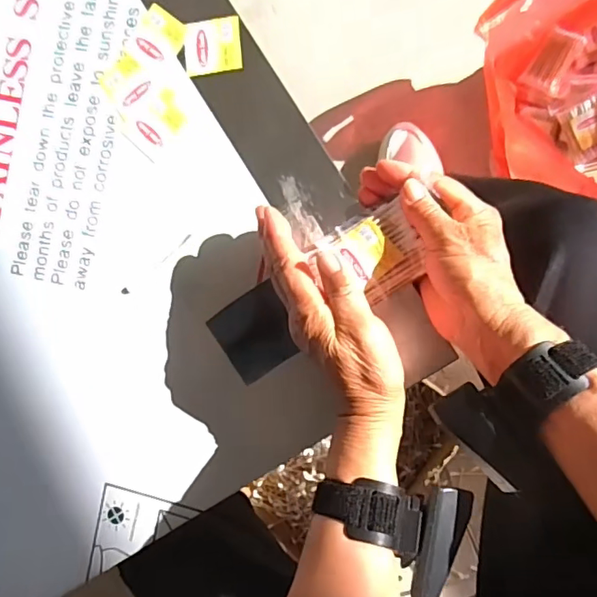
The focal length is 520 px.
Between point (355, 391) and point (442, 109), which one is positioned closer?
point (355, 391)

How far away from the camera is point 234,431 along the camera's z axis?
39.4 cm

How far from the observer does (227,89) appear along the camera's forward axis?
41.3 centimetres

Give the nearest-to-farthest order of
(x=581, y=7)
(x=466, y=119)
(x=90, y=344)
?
(x=90, y=344) < (x=581, y=7) < (x=466, y=119)

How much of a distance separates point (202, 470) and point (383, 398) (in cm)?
16.9

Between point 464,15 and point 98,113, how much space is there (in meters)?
0.66

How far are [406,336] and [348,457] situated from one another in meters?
0.11

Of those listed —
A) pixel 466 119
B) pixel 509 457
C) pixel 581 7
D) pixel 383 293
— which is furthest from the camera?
pixel 466 119

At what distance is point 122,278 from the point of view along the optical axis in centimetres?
41.4

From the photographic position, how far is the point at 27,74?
1.445 ft

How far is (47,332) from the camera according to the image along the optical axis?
0.43m

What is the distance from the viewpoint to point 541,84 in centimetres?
75.5

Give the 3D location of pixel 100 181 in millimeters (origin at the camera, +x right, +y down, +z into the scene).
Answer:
(-157, -90, 424)

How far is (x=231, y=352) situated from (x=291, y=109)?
0.19 m

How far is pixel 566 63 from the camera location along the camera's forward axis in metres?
0.74

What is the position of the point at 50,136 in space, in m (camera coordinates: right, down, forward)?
(-0.199, -0.127, 0.432)

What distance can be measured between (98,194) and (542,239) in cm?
33.4

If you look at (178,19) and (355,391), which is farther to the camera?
(178,19)

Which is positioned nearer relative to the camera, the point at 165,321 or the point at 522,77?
the point at 165,321

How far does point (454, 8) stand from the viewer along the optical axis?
2.821 feet

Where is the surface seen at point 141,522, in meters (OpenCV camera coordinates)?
(-0.125, 0.181, 0.399)

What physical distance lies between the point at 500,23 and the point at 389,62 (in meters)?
0.18

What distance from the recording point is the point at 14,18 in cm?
44.4
